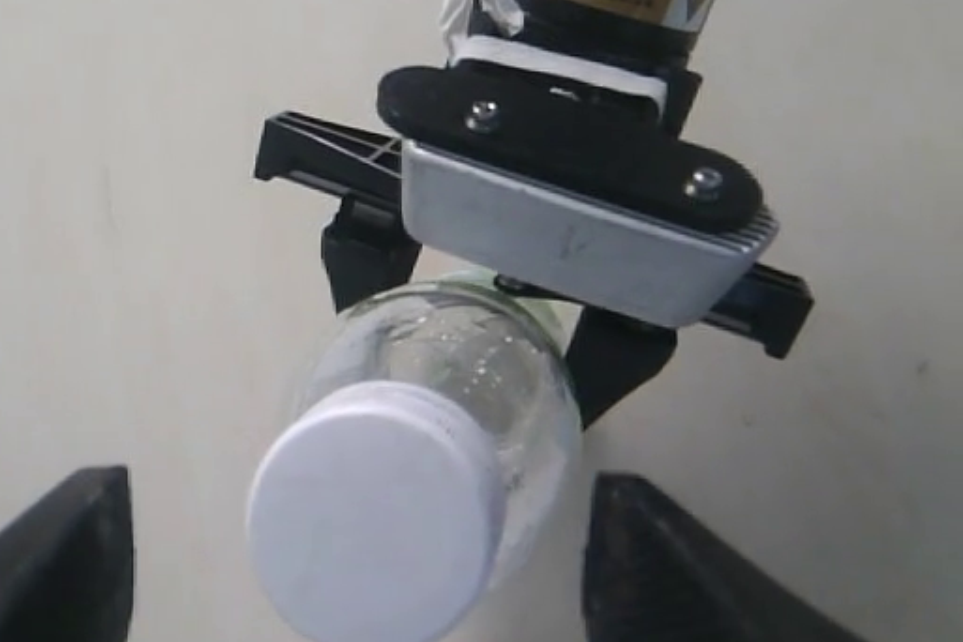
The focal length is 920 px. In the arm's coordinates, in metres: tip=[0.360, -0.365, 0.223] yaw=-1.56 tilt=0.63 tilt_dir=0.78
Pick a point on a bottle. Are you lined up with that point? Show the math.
Bottle: pixel (485, 363)
Where the gripper would land if lowered straight down: (427, 518)
Gap right in the picture ≈ -0.007 m, after correcting for the viewing angle (in raw pixels, the point is right of the landing spot)
Gap up in the picture ≈ 0.023 m
Picture right, in the arm's axes = (cos(yaw), sin(yaw)) = (cos(-1.56), sin(-1.56)) = (0.011, -1.000)
Picture up, in the arm's axes = (-sin(yaw), cos(yaw)) = (1.000, 0.011)
Move = gap right * picture right + gap up * picture up = -0.007 * (0.011, -1.000) + 0.023 * (1.000, 0.011) = (0.023, 0.007) m
New position = tip + move = (0.360, -0.365) + (0.023, 0.007) = (0.383, -0.358) m
Distance to move = sqrt(0.023^2 + 0.007^2) = 0.024 m
Lined up (within 0.02 m)? 0.024 >= 0.02, so no
